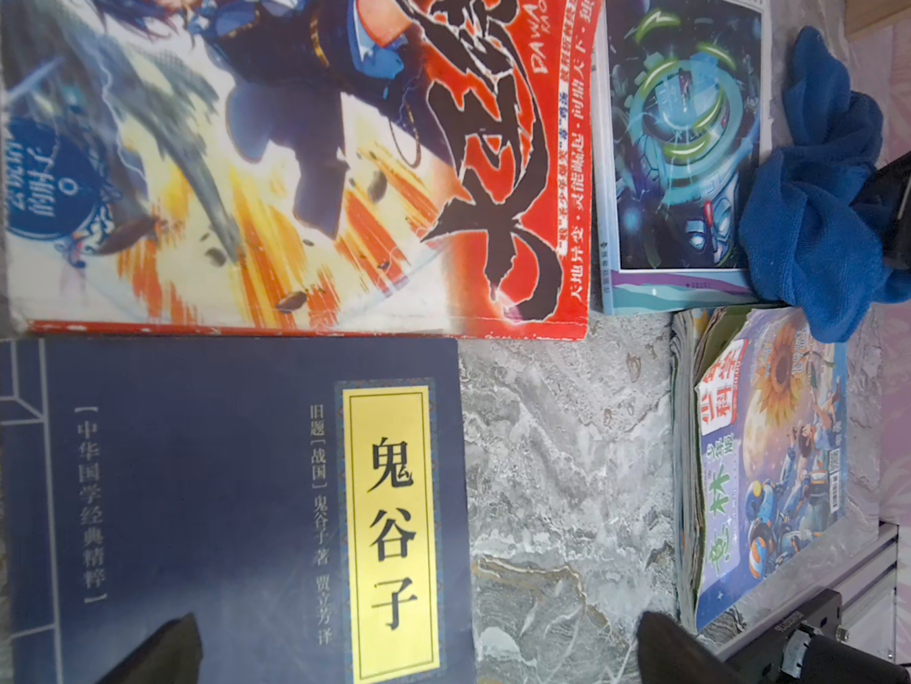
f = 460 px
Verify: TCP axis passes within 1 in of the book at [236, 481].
No
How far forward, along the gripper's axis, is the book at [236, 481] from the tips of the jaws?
4.8 cm
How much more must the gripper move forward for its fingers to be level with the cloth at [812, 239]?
24.3 cm
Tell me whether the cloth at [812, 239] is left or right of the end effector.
Right
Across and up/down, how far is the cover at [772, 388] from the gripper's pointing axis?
25.5 cm right, 6.5 cm down
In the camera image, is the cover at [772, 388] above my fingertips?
Yes
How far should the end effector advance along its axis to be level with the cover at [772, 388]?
22.7 cm
